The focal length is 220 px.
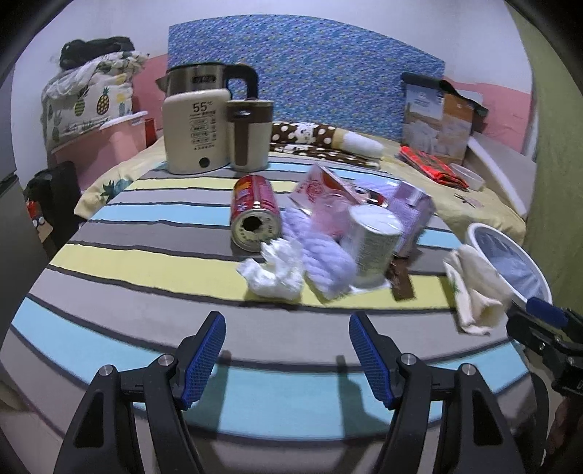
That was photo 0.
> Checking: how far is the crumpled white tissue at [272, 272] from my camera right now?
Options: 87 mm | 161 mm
161 mm
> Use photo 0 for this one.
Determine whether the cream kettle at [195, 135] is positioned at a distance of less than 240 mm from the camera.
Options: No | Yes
No
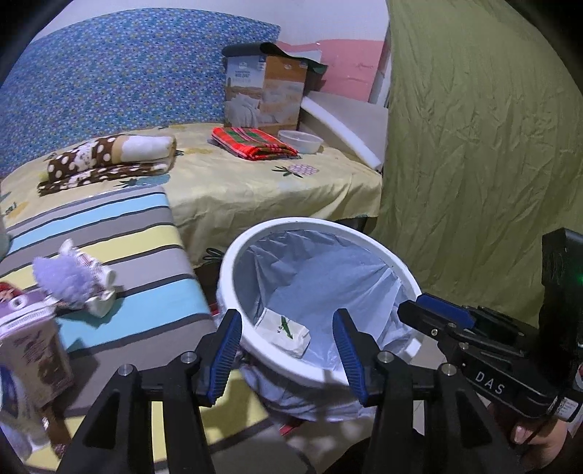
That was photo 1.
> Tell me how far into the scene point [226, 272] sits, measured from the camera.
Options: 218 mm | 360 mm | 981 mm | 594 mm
218 mm
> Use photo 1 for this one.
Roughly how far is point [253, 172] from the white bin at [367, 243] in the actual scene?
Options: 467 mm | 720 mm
467 mm
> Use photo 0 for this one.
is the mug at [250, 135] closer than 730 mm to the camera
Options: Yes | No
Yes
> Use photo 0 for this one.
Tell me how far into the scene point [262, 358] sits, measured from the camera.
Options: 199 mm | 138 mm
138 mm
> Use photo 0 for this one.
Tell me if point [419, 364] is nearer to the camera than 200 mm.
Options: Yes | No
Yes
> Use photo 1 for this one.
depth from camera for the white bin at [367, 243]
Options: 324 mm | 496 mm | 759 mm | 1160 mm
324 mm
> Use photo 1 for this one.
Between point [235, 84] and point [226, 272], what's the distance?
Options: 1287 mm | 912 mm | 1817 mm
1287 mm
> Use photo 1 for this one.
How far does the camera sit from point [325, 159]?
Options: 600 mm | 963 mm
963 mm
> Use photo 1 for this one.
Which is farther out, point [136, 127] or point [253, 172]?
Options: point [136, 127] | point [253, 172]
point [136, 127]
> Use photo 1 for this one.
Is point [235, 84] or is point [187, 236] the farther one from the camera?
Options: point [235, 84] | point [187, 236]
point [235, 84]
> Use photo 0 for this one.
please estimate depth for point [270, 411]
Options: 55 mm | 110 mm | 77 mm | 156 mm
110 mm
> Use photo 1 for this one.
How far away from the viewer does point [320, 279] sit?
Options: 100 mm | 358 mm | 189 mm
358 mm
